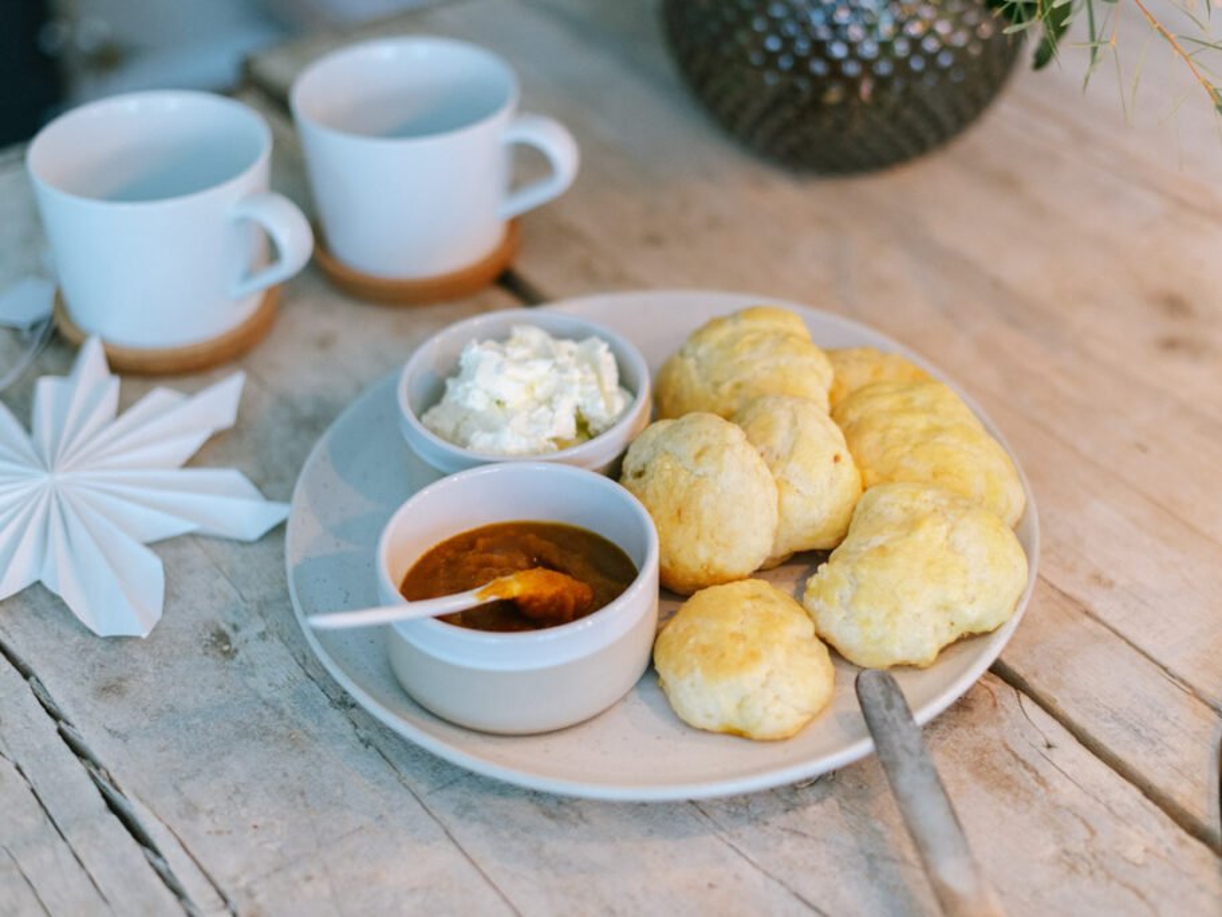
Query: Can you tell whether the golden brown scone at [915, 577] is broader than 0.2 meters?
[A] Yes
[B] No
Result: [B]
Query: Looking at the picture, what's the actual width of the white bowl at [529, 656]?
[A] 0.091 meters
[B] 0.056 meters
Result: [A]
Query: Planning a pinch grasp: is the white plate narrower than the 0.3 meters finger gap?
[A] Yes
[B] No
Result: [A]
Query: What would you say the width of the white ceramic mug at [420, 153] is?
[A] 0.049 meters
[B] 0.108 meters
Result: [B]
